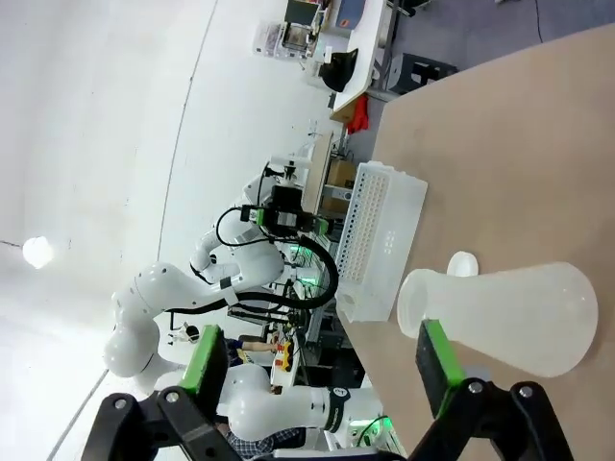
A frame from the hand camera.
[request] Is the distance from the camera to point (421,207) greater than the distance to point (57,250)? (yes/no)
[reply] no
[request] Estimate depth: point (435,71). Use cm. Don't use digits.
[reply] two hundred seven centimetres
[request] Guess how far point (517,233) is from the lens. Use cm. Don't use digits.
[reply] thirty-four centimetres
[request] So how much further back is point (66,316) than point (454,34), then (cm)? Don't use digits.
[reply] one hundred thirty centimetres
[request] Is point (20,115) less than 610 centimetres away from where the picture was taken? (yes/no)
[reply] yes
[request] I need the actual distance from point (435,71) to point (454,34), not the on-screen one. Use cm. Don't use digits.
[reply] forty-four centimetres
